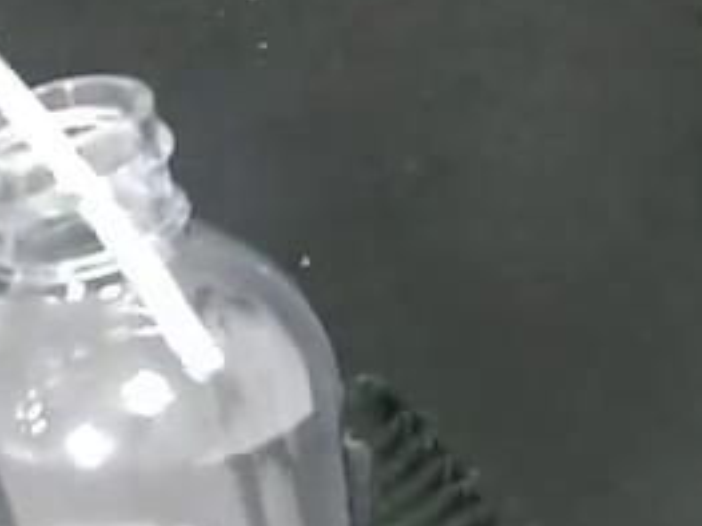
Give me the range from the camera to the bench @ (663, 44). I need it in centimetres. Digits only. 24.1
From the camera, how far is point (636, 305), in centimetres? Digits only. 25.3
Checking: how far is point (441, 361) from my camera right now, in centimetres? Digits only. 24.0
